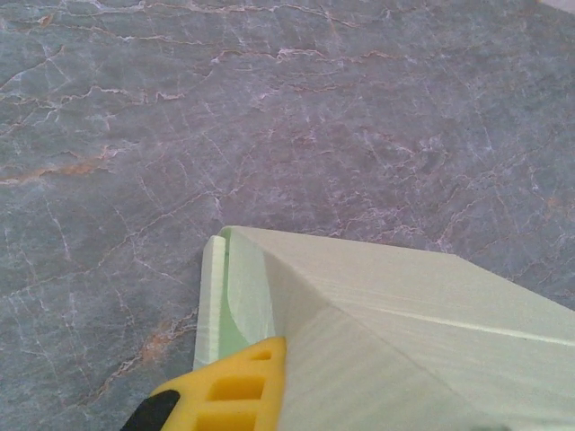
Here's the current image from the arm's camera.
Q1. Point (505, 73) nearer to the lens than point (133, 263)? Return a boolean.
A1. False

Q2. Tell me the distance from the camera to point (57, 129). Tell me briefly.
A2. Roughly 18 cm.

Q3. dist point (212, 113) to point (357, 161)? Tell me briefly.
A3. 11 cm or so.

Q4. Point (386, 99) — depth? Tell me briefly.
A4. I'd say 28 cm.

Q5. Please tell me the depth of point (357, 161) as seen from the camera. Tell me briefly.
A5. It's 26 cm away.

Q6. Let me know the depth of point (212, 113). Tell me briefly.
A6. It's roughly 22 cm from the lens.

